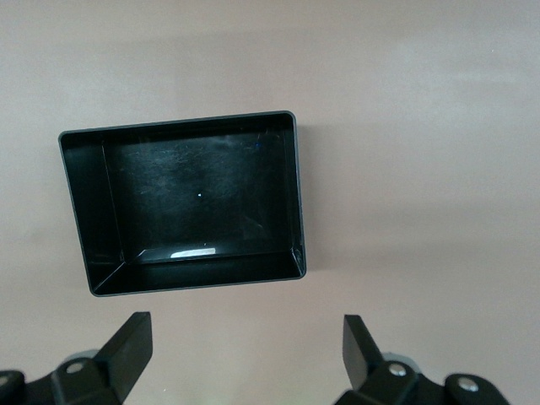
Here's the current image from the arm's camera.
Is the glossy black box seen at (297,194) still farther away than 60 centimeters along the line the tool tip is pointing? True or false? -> false
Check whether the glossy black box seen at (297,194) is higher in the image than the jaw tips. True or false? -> True.
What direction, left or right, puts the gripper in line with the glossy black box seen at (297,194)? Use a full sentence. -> To reach the glossy black box seen at (297,194), the hand has to go right.
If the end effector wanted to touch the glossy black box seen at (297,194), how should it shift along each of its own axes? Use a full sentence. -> The hand-frame displacement from the fingertips to the glossy black box seen at (297,194) is 5.1 centimeters right, 3.6 centimeters up and 32.1 centimeters forward.
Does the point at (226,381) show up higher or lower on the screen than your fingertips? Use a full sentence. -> The point at (226,381) is lower in the photo.
